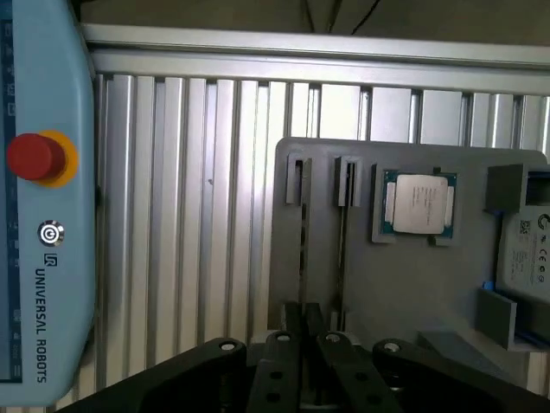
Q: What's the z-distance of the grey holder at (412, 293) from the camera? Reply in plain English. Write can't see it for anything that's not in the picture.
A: It's about 10.2 inches away.
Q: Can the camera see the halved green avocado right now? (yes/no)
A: no
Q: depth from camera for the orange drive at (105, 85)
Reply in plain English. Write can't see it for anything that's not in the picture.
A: can't see it
